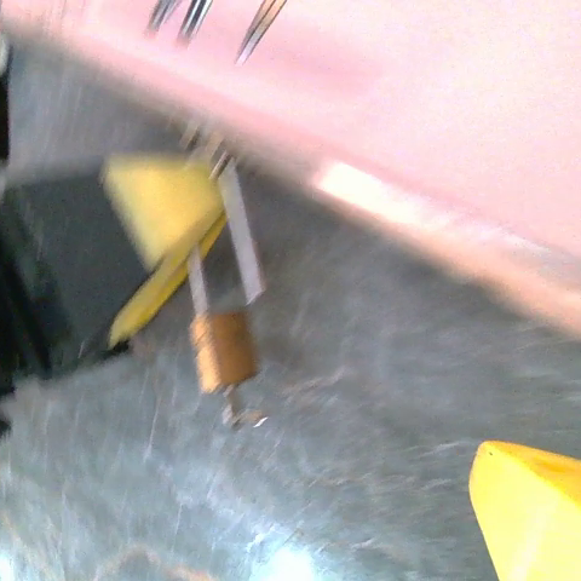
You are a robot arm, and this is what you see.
**Question:** distance from fingertips to the tiny brass padlock located at 224,349 in centimetres? A rough figure will do. Return JSON.
**Answer:** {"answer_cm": 6}

